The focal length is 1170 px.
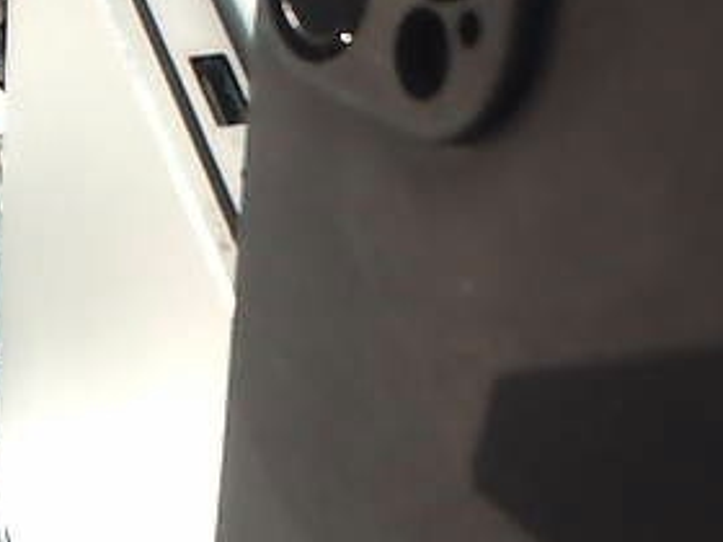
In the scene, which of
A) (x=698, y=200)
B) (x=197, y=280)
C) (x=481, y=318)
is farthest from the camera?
(x=197, y=280)

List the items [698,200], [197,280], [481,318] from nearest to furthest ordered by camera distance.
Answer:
[698,200]
[481,318]
[197,280]

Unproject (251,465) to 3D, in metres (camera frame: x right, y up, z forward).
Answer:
(-0.013, -0.023, 0.142)

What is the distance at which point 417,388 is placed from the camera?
110mm

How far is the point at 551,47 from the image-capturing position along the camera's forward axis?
0.088 metres

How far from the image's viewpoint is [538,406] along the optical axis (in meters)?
0.097

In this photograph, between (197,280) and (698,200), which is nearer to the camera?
(698,200)

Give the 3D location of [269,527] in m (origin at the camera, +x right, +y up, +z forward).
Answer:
(-0.011, -0.030, 0.140)

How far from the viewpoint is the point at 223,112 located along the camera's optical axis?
7.13 inches

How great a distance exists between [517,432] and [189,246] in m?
0.082

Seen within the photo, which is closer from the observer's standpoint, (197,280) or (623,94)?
(623,94)

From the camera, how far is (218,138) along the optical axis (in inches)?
7.03

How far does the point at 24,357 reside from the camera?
1.084 ft

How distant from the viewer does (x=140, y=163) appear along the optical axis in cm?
18.3

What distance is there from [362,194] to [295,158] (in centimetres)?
1.2

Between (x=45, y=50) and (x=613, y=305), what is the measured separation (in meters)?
0.162

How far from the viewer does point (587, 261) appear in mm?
89

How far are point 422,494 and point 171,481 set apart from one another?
103 millimetres

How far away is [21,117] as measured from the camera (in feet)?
0.844

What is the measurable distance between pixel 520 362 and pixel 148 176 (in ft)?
0.320

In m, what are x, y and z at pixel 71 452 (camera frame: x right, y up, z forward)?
(-0.069, -0.043, 0.291)

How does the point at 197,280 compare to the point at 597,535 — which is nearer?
the point at 597,535
